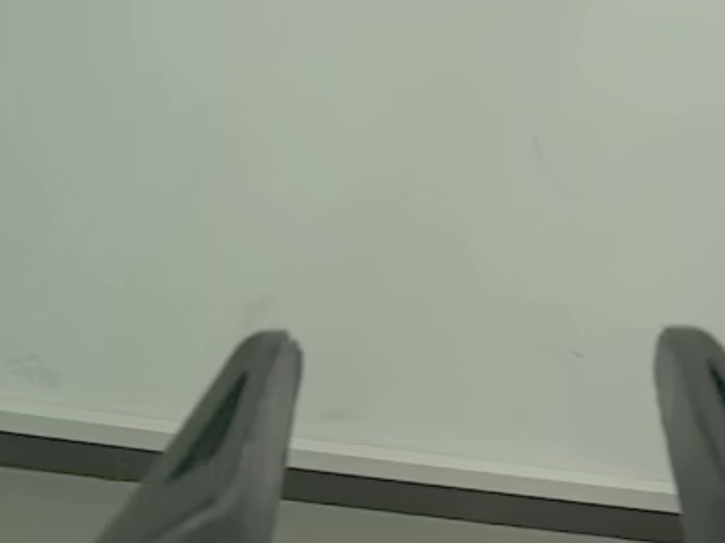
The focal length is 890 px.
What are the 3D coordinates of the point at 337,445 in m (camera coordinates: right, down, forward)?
(-0.020, 0.157, 0.796)

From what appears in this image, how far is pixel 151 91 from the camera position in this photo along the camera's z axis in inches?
25.98

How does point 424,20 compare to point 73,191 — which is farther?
point 73,191

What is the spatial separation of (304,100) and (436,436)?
322 mm

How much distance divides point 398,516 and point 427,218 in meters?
0.300

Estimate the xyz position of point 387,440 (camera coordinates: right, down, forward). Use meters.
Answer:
(0.025, 0.152, 0.793)

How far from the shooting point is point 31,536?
755 mm

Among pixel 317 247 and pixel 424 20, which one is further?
pixel 317 247

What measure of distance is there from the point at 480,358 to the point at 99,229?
0.324 metres

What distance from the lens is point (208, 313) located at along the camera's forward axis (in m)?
0.742

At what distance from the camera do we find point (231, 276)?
725 millimetres

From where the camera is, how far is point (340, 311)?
2.404 ft

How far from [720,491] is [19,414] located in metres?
0.790

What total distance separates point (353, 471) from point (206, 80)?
1.182ft

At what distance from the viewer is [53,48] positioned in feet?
2.134

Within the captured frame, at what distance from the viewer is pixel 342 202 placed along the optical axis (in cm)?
68.8

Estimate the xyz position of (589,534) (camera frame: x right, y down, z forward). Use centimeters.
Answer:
(21.8, 25.2, 82.2)

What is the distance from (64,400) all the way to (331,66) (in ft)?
1.245

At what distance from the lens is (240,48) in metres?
0.640

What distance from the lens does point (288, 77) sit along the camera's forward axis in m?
0.647
